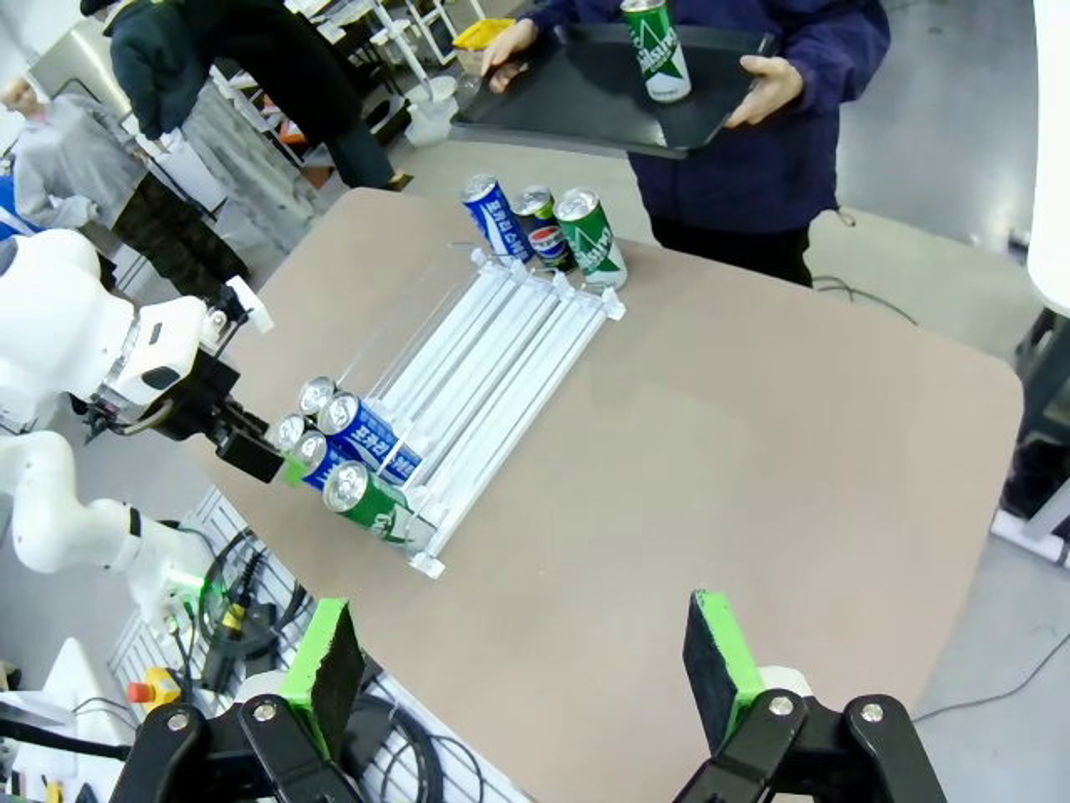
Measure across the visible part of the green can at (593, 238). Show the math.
Actual size ≈ 4.8 cm
Edge pixels: (572, 248), (610, 231)
Size in pixels = √((610 - 572)² + (248 - 231)²) = 42 px
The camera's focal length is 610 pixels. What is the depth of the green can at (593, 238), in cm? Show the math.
Depth = focal length · actual size / size in pixels = 610 · 4.8 / 42 = 69.7 cm
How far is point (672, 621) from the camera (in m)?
0.521
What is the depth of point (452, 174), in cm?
266.5
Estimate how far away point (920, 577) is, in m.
0.449
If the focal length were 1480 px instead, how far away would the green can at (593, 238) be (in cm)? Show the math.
Depth = focal length · actual size / size in pixels = 1480 · 4.8 / 42 = 169.1 cm
